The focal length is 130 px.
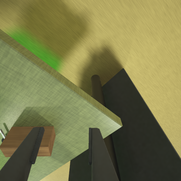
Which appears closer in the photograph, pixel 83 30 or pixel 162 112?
pixel 83 30

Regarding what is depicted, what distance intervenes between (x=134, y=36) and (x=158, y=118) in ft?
3.427

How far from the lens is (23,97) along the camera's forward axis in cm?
24.9

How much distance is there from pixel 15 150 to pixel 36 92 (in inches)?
4.99

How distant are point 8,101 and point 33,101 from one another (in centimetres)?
5.0

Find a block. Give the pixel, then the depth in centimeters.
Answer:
[21, 134], 27.4 centimeters

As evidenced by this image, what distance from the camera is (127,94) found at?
2.905ft

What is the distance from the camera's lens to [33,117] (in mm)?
279

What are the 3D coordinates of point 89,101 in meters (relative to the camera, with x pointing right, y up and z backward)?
(-0.002, -0.023, -0.265)

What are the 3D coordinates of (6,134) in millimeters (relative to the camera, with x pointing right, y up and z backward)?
(-206, -109, -308)

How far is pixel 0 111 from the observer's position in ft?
0.874

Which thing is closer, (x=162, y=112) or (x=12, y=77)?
(x=12, y=77)

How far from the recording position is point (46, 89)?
240 millimetres

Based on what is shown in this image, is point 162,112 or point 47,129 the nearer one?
point 47,129

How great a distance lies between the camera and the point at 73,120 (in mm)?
288

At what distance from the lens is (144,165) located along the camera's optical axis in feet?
1.746

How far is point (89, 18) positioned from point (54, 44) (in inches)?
13.17

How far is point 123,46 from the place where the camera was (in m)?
1.042
